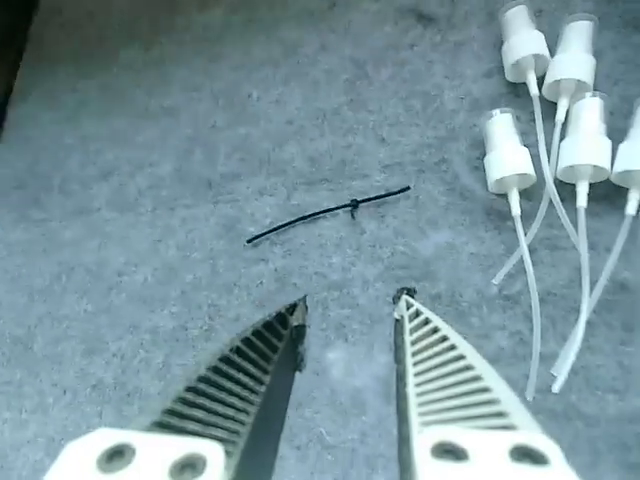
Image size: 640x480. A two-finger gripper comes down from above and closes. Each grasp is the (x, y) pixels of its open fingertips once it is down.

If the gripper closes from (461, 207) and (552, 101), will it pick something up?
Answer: No

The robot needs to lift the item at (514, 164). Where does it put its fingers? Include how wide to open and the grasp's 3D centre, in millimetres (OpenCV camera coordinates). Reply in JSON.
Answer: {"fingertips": [[481, 97], [536, 223]], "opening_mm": 78, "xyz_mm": [98, -43, 237]}

